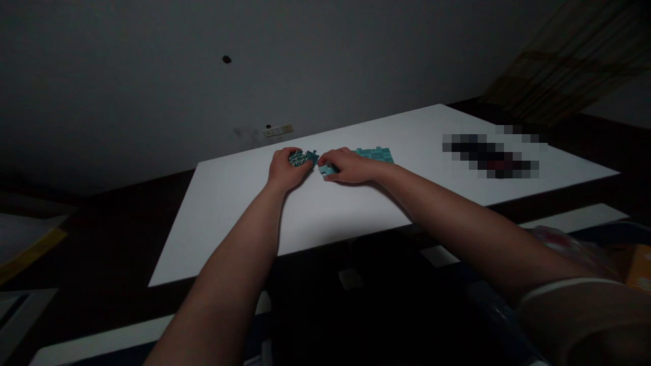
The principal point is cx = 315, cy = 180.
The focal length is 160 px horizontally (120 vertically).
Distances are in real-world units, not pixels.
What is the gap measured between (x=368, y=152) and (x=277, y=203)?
297mm

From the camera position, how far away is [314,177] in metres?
0.404

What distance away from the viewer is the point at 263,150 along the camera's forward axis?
1.799 ft

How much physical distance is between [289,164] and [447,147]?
1.318 ft

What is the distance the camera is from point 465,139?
375 mm

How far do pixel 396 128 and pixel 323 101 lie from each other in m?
0.953

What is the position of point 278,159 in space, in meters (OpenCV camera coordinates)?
(-0.085, -0.065, 0.359)

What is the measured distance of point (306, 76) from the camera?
3.510 feet

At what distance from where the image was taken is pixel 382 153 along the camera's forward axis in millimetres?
415

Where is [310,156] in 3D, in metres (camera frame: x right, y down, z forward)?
(-0.011, -0.082, 0.395)

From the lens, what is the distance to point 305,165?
1.258 ft

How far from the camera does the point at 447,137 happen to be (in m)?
0.400

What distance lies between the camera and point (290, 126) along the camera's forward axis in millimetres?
1277

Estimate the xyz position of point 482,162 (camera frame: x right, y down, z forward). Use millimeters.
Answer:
(378, -56, 355)

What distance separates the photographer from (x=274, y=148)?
53.9 centimetres
